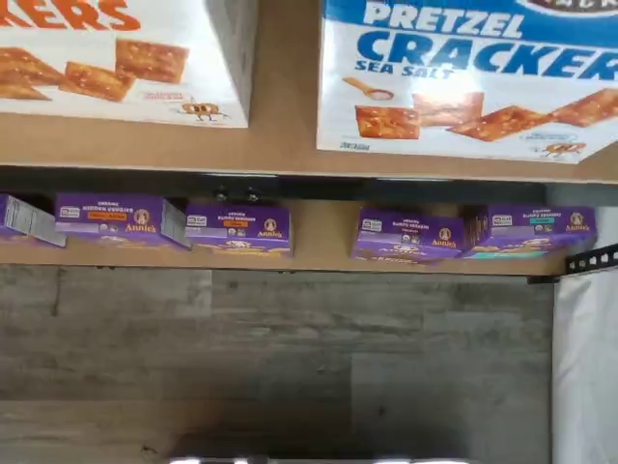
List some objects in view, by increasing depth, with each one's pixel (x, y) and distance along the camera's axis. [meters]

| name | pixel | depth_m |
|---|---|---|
| blue pretzel cracker box | [506, 79] | 0.214 |
| white cracker box | [182, 62] | 0.234 |
| purple Annie's box | [383, 235] | 0.768 |
| purple Annie's box | [126, 220] | 0.770 |
| purple Annie's box | [220, 228] | 0.771 |
| purple Annie's box | [495, 231] | 0.775 |
| purple Annie's box | [20, 221] | 0.823 |

